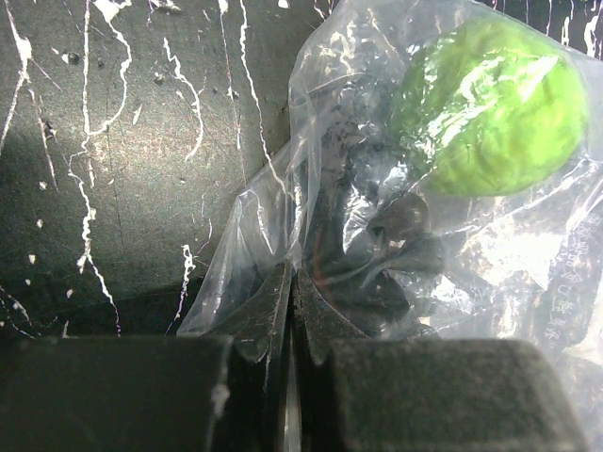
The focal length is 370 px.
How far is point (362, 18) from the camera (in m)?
0.160
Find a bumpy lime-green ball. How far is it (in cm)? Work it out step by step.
Position in the image: (491, 112)
Opposite edges: (408, 162), (565, 60)
Size in pixels = √((565 - 408)² + (162 - 60)²) = 187 px
Actual size ≈ 7.5 cm
Distance from the camera = focal length · actual size / size in pixels = 370 · 7.5 / 187 = 14.8 cm
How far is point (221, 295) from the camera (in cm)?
14.3
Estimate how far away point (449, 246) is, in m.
0.171
